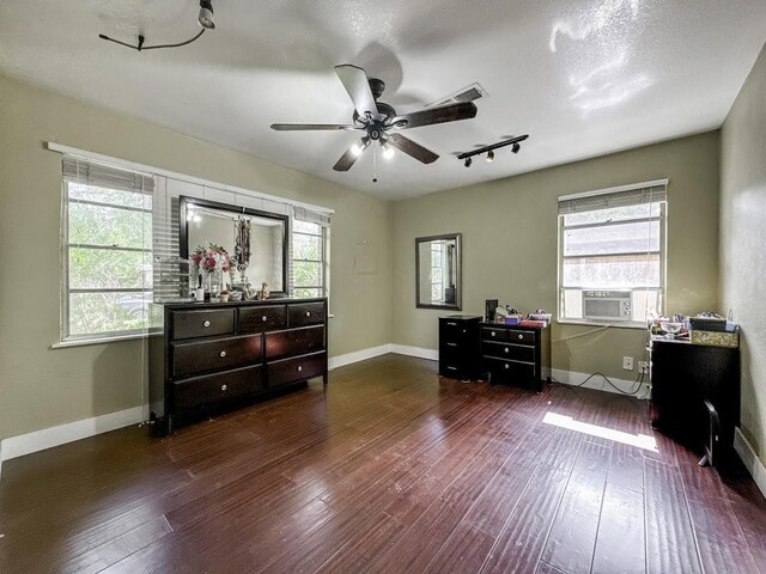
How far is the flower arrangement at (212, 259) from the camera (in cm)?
311.6
